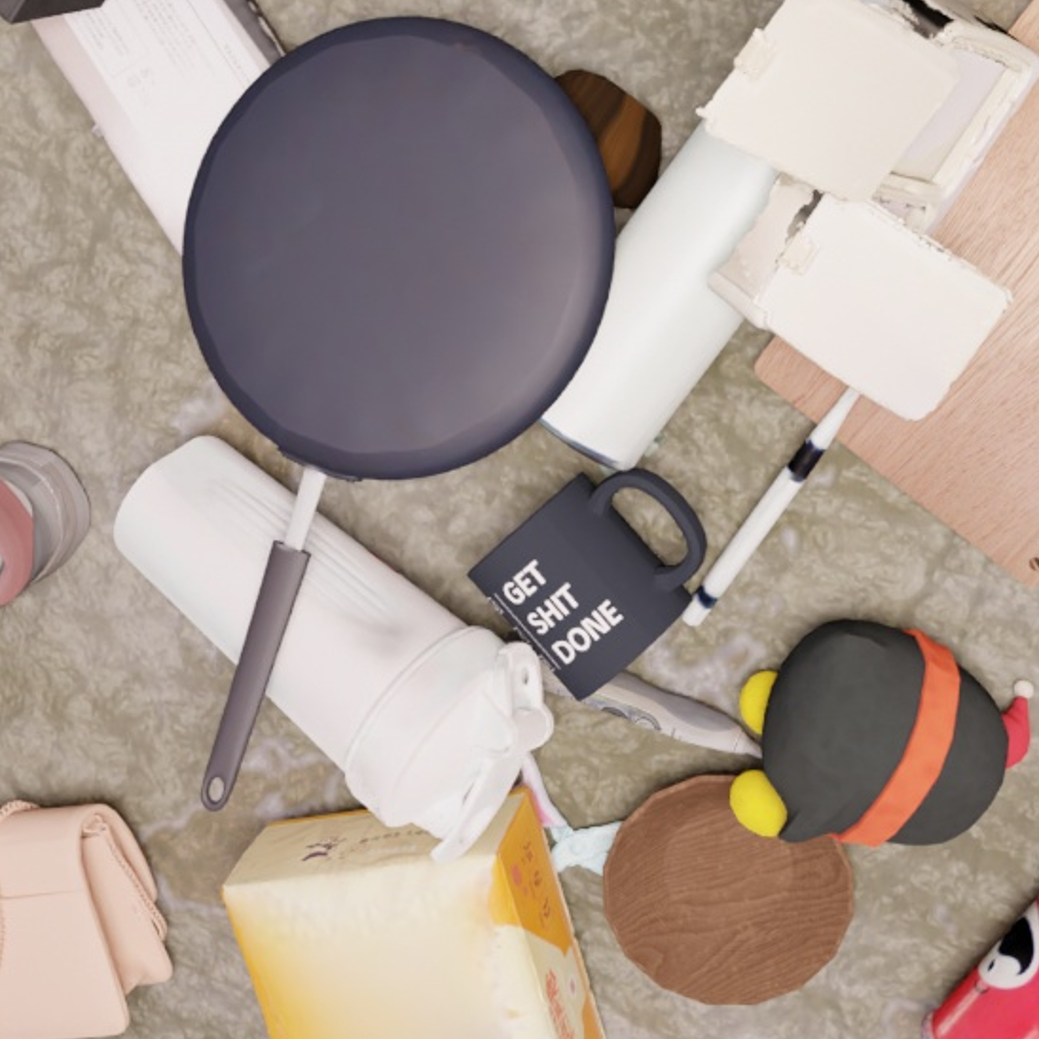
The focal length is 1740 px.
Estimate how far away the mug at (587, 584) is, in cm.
78.5
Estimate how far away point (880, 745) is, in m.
0.71
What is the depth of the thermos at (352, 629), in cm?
79.9
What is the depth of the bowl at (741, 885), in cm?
81.8
